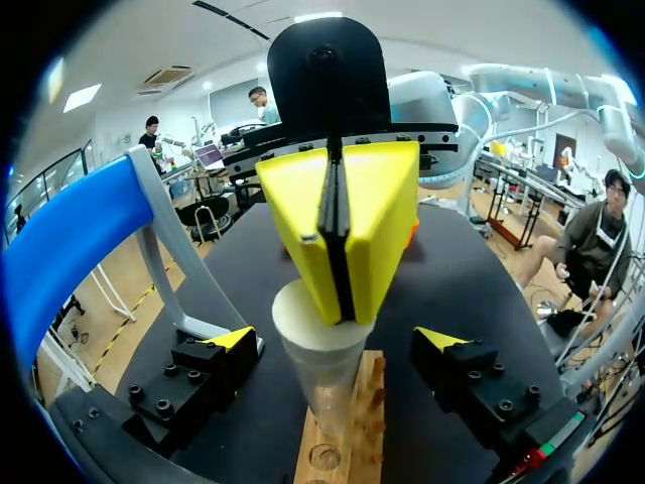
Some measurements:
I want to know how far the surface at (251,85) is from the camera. about 395.9 centimetres
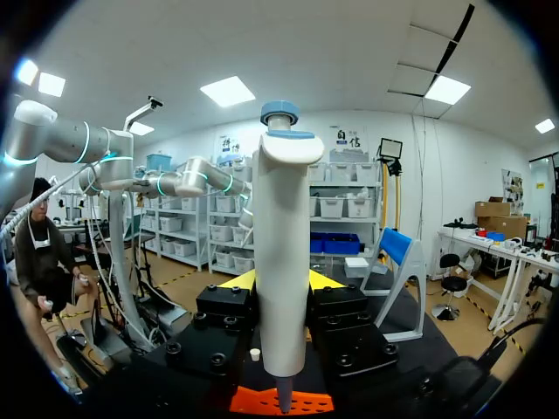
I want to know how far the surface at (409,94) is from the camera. about 177.4 centimetres
